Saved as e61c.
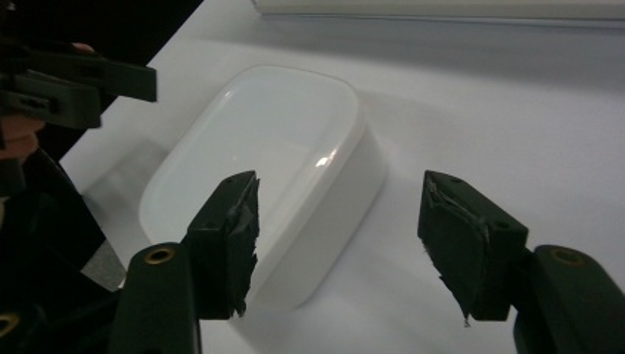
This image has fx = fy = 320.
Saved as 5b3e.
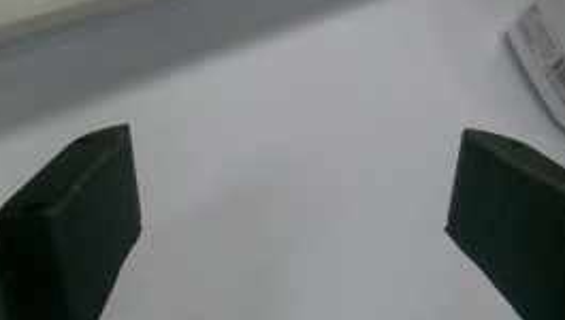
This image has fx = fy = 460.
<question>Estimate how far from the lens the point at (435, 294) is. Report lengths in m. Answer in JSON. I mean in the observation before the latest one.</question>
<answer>{"answer_m": 0.156}</answer>
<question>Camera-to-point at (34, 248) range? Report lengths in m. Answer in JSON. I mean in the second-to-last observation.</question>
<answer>{"answer_m": 0.365}</answer>
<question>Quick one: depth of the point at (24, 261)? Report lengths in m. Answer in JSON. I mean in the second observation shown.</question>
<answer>{"answer_m": 0.071}</answer>
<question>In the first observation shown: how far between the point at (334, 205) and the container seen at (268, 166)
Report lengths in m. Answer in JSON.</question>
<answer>{"answer_m": 0.043}</answer>
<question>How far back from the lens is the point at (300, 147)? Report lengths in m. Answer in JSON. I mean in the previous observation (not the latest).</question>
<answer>{"answer_m": 0.152}</answer>
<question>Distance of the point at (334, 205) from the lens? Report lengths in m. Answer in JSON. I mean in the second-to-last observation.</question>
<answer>{"answer_m": 0.176}</answer>
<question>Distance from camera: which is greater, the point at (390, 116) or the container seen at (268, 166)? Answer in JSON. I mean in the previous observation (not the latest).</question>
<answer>{"answer": "point at (390, 116)"}</answer>
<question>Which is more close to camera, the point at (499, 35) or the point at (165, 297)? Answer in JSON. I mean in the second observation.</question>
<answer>{"answer": "point at (165, 297)"}</answer>
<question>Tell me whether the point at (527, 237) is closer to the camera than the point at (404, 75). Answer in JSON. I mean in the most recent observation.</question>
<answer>{"answer": true}</answer>
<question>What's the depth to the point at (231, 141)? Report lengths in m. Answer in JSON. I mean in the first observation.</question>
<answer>{"answer_m": 0.180}</answer>
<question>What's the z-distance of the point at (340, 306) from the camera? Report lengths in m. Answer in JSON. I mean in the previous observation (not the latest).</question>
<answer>{"answer_m": 0.175}</answer>
